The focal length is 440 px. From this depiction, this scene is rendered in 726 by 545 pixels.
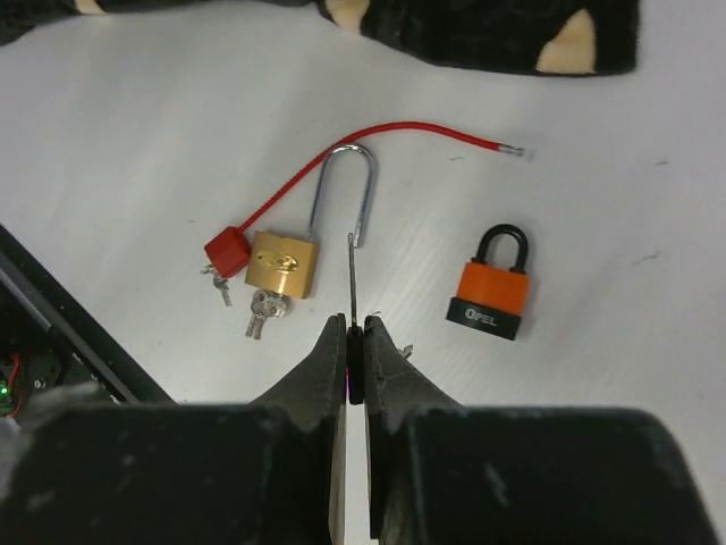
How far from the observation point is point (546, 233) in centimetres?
28.8

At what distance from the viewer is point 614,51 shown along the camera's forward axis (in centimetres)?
26.8

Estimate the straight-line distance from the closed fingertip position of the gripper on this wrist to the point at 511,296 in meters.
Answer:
0.16

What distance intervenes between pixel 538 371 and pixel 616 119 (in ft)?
0.55

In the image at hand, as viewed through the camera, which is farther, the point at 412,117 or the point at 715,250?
the point at 412,117

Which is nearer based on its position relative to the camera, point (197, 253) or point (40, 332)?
point (197, 253)

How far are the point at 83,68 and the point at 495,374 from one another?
519mm

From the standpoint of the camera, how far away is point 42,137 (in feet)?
1.64

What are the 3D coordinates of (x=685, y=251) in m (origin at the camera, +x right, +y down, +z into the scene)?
(0.190, -0.013, 0.258)

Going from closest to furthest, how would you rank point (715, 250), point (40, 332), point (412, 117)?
point (715, 250) → point (412, 117) → point (40, 332)

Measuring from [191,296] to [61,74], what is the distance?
1.034 ft

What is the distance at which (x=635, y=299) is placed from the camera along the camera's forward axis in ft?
0.88

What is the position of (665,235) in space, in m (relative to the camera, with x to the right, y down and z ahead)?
(0.181, -0.023, 0.262)

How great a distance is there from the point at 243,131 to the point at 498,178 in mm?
224

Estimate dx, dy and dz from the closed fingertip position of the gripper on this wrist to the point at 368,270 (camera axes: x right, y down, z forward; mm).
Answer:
(6, -19, 186)

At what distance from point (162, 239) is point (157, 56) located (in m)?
0.18

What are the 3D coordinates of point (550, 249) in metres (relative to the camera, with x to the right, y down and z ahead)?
(0.122, -0.016, 0.287)

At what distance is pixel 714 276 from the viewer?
0.25 metres

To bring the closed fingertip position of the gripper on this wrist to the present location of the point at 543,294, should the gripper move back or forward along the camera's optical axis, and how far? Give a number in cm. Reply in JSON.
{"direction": "forward", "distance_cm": 13.8}

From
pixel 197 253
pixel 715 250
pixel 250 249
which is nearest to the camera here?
pixel 715 250

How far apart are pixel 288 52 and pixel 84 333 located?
35.1 cm

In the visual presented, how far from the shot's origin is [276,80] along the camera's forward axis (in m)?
0.38

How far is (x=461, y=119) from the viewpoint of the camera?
0.31 metres

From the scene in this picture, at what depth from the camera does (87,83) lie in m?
0.47

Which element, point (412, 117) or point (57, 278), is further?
point (57, 278)

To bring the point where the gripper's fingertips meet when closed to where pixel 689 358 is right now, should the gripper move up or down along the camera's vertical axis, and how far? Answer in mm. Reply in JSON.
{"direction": "down", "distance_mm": 32}

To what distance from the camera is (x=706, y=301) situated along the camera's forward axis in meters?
0.25
